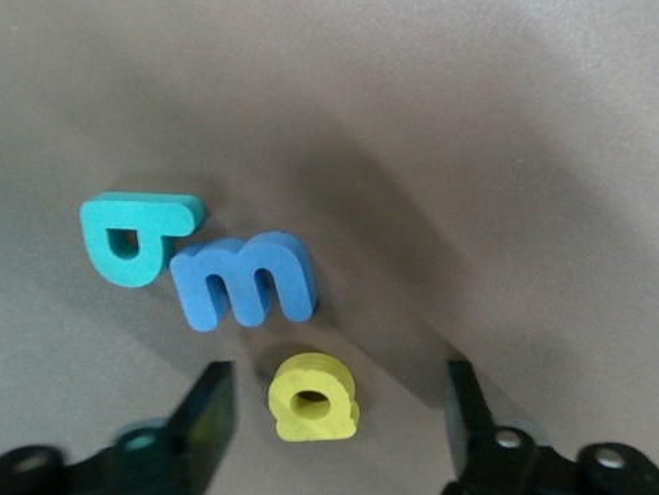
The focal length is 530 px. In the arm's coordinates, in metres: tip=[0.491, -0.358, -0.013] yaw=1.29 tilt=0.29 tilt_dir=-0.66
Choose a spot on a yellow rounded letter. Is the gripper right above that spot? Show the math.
Yellow rounded letter: at (315, 398)
Going straight down, the gripper lands at: (338, 385)
Offset right in the image ≈ -0.007 m
Offset up in the image ≈ -0.001 m
Image right, in the arm's axes = (cos(yaw), sin(yaw)) = (cos(1.29), sin(1.29)) = (0.277, 0.961)
Image up, in the arm's axes = (-sin(yaw), cos(yaw)) = (-0.961, 0.277)
Move = offset right × image right + offset up × image up = -0.007 × (0.277, 0.961) + (-0.001) × (-0.961, 0.277) = (-0.001, -0.007) m
New position = tip + move = (0.491, -0.358) + (-0.001, -0.007) = (0.490, -0.365) m
Length of the move = √((-0.001)² + (-0.007)²) = 0.007 m
Lined up (within 0.02 m)? 0.007 < 0.02, so yes
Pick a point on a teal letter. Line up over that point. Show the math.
Teal letter: at (134, 238)
Going straight down, the gripper lands at: (338, 385)
Offset right in the image ≈ -0.055 m
Offset up in the image ≈ 0.052 m
Image right, in the arm's axes = (cos(yaw), sin(yaw)) = (cos(1.29), sin(1.29)) = (0.277, 0.961)
Image up, in the arm's axes = (-sin(yaw), cos(yaw)) = (-0.961, 0.277)
Move = offset right × image right + offset up × image up = -0.055 × (0.277, 0.961) + 0.052 × (-0.961, 0.277) = (-0.065, -0.038) m
New position = tip + move = (0.491, -0.358) + (-0.065, -0.038) = (0.426, -0.396) m
Length of the move = √((-0.065)² + (-0.038)²) = 0.075 m
Lined up already (within 0.02 m)? 0.075 ≥ 0.02, so no
